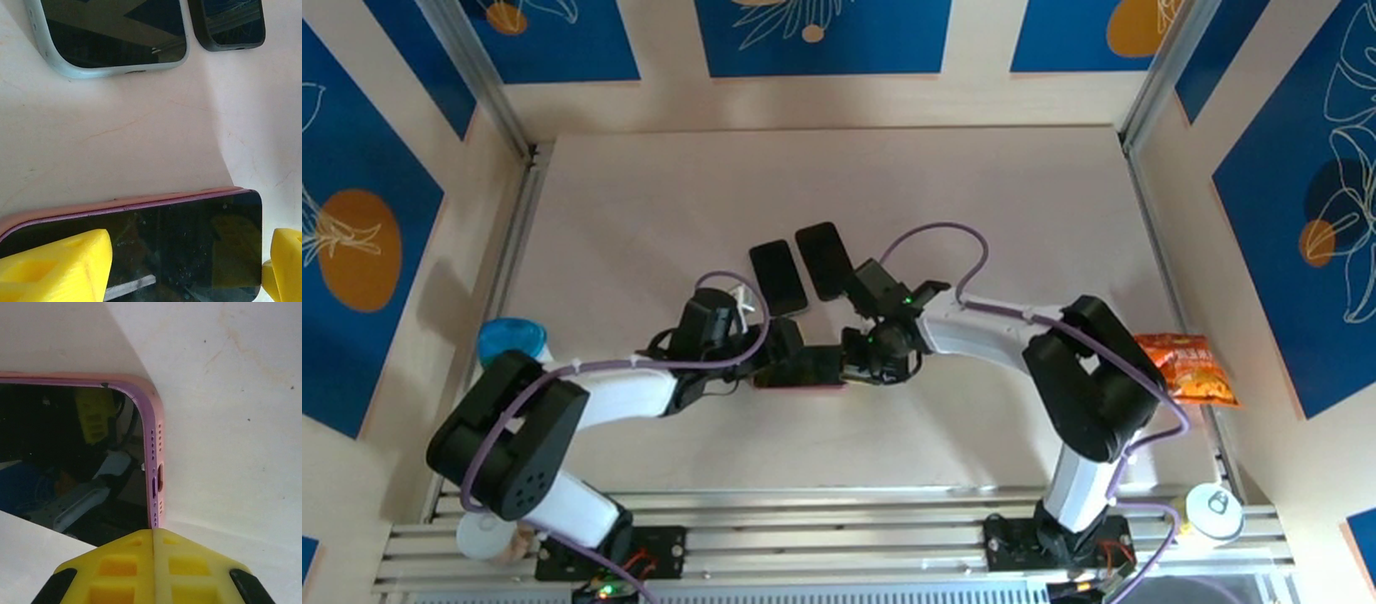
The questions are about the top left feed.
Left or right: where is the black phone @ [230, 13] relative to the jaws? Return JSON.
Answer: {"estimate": "right"}
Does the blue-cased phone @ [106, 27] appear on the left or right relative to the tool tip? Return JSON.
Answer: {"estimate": "left"}
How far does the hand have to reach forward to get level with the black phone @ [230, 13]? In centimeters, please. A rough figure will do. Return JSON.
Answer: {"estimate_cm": 12}
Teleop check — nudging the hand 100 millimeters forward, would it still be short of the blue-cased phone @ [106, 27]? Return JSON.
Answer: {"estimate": false}
